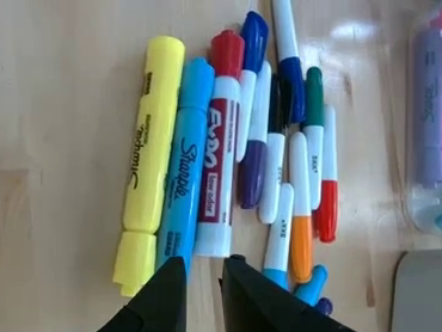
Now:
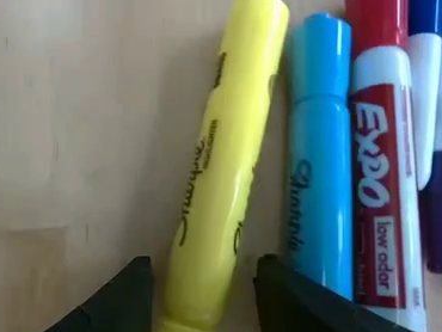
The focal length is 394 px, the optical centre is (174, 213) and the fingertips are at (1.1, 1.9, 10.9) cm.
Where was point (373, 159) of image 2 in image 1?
[211, 140]
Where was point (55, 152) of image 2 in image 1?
[21, 119]
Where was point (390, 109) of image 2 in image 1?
[223, 113]
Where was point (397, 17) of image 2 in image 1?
[236, 60]
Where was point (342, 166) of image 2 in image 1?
[201, 146]
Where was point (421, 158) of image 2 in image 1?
[239, 143]
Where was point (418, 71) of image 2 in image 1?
[243, 92]
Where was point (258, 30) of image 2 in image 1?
[172, 61]
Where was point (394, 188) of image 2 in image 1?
[220, 157]
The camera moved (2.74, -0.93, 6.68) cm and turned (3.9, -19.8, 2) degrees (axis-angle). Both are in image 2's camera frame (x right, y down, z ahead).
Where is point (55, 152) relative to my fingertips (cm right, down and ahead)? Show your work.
Same point in image 1: (21, 119)
Lens distortion: small
With the camera's turn undone = (21, 119) rotated by (-3.9, 19.8, -2) degrees = (163, 155)
Shift in x = 163 - 55 = 108 px
Pixels from centre = 163 - 174 = -11 px
Depth = (focal length * move right - pixels from centre * move ahead) / shift = (394 * 2.74 - (-11) * 6.68) / 108 = (1079.56 - (-73.48)) / 108 = 1153.04 / 108 = 10.7 cm
Right of the camera = (x - centre x) * depth / focal length = (55 - 174) * 10.7 / 394 = -3.2 cm
Down from the camera = (y - centre y) * depth / focal length = (152 - 213) * 10.7 / 394 = -1.7 cm
From the fingertips = (right, down, depth) - fingertips = (-3.2, -1.7, 10.7) - (1.1, 1.9, 10.9) = (-4.3, -3.6, -0.2) cm
Would the fingertips close on that exact spot? no
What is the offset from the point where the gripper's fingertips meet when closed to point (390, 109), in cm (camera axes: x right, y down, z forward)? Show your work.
Same point in image 1: (223, 113)
Lens distortion: small, but the parallax is too slight for a reliable depth
Depth by eye: about 11.0 cm
Right of the camera = (x - centre x) * depth / focal length = (390 - 174) * 11.0 / 394 = 6.0 cm
Down from the camera = (y - centre y) * depth / focal length = (109 - 213) * 11.0 / 394 = -2.9 cm
From the fingertips = (right, down, depth) - fingertips = (6.0, -2.9, 11.0) - (1.1, 1.9, 10.9) = (4.9, -4.8, 0.1) cm
Would the fingertips close on that exact spot? no
